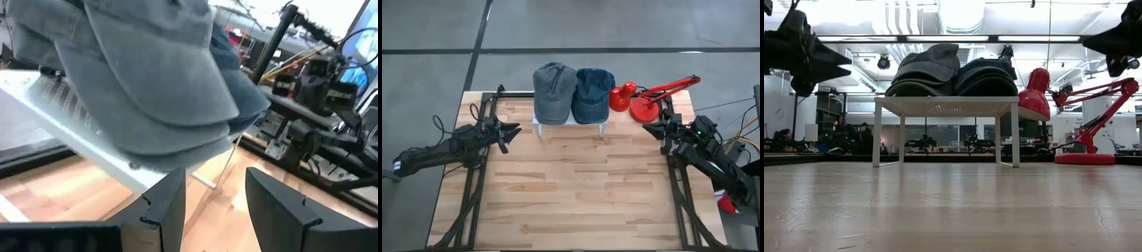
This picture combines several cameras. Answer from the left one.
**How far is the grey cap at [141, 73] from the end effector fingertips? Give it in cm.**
About 14.0 centimetres.

